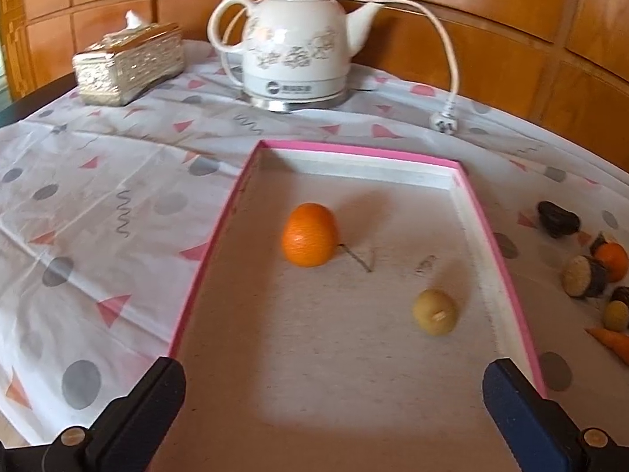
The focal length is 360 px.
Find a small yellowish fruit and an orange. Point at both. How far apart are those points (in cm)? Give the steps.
Small yellowish fruit: pixel (434, 311), depth ~ 20.1 cm
Orange: pixel (311, 235), depth ~ 21.3 cm
Gap in the image plane ~ 8.5 cm
Depth gap = 21.3 - 20.1 = 1.2 cm
Total distance = sqrt(gap in the image plane**2 + depth gap**2) = sqrt(8.5**2 + 1.2**2) = 8.6 cm
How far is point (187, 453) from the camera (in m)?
0.145
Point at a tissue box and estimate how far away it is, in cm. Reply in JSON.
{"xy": [127, 65], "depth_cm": 42.0}
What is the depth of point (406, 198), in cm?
31.0
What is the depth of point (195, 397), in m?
0.167
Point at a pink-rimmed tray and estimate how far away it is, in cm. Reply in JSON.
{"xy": [356, 373], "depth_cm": 18.9}
